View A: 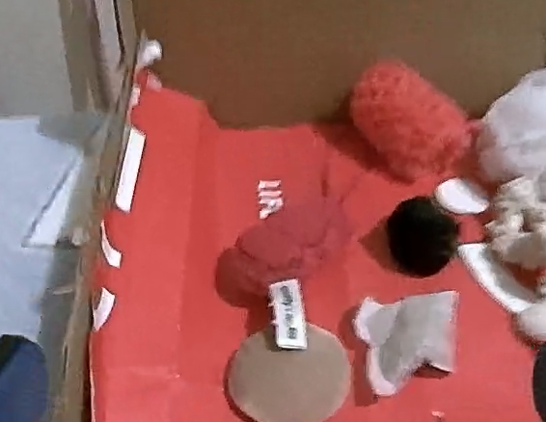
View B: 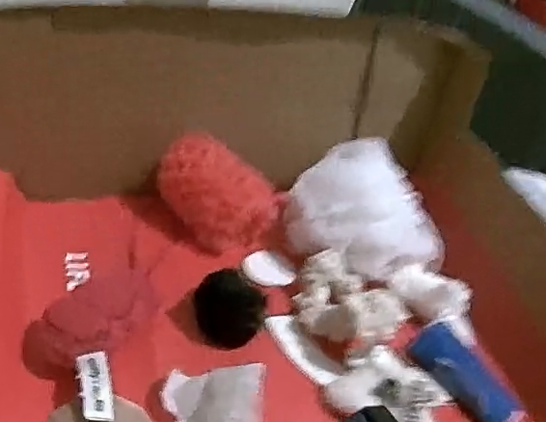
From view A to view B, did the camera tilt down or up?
Up
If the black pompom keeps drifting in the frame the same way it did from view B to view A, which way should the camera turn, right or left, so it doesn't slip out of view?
Right
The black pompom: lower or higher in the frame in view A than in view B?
Higher
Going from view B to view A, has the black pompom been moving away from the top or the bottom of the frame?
The bottom
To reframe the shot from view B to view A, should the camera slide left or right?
Left
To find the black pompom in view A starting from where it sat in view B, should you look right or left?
Right
